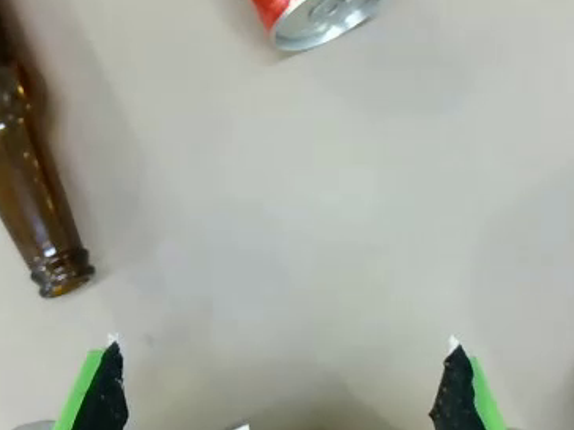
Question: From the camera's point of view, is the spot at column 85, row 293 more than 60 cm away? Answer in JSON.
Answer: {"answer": false}

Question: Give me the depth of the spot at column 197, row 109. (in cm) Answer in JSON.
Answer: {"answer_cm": 25.3}

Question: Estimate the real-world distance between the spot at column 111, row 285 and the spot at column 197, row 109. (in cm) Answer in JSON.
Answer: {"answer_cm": 8.9}

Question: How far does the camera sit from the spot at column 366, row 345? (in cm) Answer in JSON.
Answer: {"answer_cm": 23.7}

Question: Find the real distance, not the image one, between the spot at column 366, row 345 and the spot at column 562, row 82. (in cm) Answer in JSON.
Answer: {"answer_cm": 15.1}

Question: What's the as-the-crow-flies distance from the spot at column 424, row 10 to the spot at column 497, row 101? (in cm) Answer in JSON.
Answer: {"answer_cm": 5.4}

